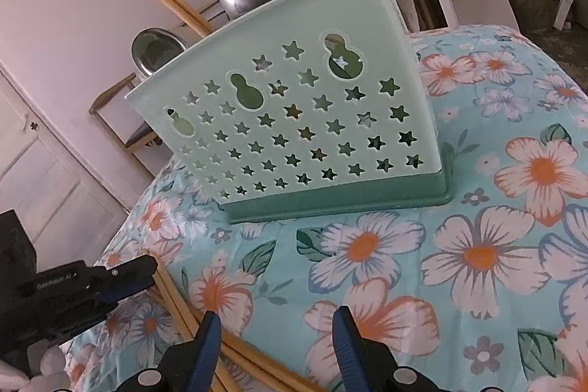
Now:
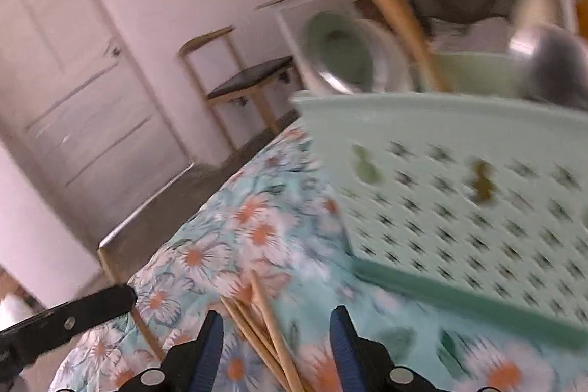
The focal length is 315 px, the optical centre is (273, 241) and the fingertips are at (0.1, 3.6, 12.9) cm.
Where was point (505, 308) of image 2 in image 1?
[344, 189]
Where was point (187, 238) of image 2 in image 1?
[109, 249]
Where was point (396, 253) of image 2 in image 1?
[241, 184]
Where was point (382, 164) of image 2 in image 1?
[188, 114]
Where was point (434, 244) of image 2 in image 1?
[257, 160]
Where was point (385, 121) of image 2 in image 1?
[177, 82]
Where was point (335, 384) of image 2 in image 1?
[215, 300]
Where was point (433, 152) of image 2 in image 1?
[210, 88]
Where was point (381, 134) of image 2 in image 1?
[178, 93]
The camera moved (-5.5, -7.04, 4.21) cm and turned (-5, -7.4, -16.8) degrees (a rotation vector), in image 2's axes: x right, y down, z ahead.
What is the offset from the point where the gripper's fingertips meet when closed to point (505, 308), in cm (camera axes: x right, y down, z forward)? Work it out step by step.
In image 1: (344, 189)
Lens distortion: too large to triangulate
Estimated depth: about 14.5 cm
Right of the camera: about 13.7 cm
Down from the camera: about 3.9 cm
Offset = (right, down, depth) - fingertips = (13.7, 3.9, 14.5) - (0.1, 3.6, 12.9) = (13.6, 0.3, 1.6) cm
Would closing now pinch that exact spot? no
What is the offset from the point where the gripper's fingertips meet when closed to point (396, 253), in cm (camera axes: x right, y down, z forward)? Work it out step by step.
In image 1: (241, 184)
Lens distortion: small
With the camera's turn undone = (241, 184) rotated by (5, 7.4, 16.8) degrees = (303, 155)
Disparity in y = 155 - 253 = -98 px
Pixels from centre = 155 - 241 = -86 px
Depth = (focal length * move down - pixels from centre * move ahead) / disparity = (315 * (-7.04) - (-86) * 4.21) / (-98) = (-2217.6 - (-362.06)) / (-98) = -1855.54 / (-98) = 18.9 cm
Right of the camera: about 7.9 cm
Down from the camera: about 0.7 cm
Offset = (right, down, depth) - fingertips = (7.9, 0.7, 18.9) - (0.1, 3.6, 12.9) = (7.8, -2.9, 6.0) cm
Would closing now pinch that exact spot? no
